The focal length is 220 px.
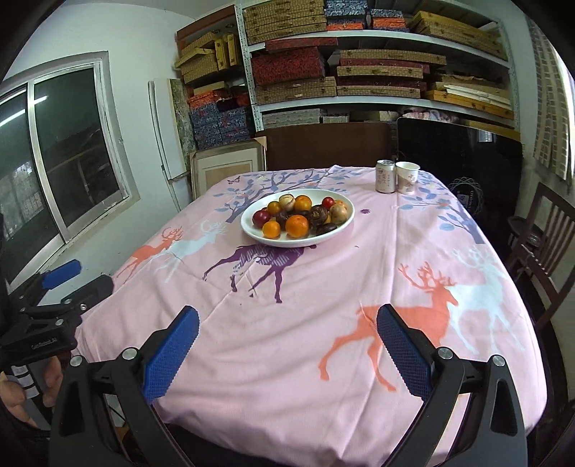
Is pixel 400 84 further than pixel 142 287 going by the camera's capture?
Yes

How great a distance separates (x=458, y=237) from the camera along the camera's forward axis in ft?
1.194

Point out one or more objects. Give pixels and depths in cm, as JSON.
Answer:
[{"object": "white plate", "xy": [341, 228], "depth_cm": 41.0}, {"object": "paper cup", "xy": [406, 177], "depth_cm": 54.1}, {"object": "drink can", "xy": [385, 176], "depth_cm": 56.9}]

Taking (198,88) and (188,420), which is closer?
(188,420)

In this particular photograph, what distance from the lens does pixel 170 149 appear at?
1.404m

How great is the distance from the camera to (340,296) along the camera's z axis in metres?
0.317

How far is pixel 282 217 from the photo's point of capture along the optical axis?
0.462 m

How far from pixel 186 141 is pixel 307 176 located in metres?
1.322

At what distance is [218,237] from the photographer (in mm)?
514

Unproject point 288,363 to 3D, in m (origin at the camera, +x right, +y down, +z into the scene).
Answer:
(-0.001, 0.141, 0.238)

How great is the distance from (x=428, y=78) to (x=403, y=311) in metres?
1.548

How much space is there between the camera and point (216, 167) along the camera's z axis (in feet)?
4.955

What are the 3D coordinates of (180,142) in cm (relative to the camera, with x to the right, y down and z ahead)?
(-86.6, -81.2, 147.2)

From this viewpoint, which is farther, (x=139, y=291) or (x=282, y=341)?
(x=139, y=291)

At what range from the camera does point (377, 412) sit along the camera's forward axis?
162mm

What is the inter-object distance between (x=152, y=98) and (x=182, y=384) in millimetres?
1747

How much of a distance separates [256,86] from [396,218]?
51.45 inches

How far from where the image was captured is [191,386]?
211 millimetres
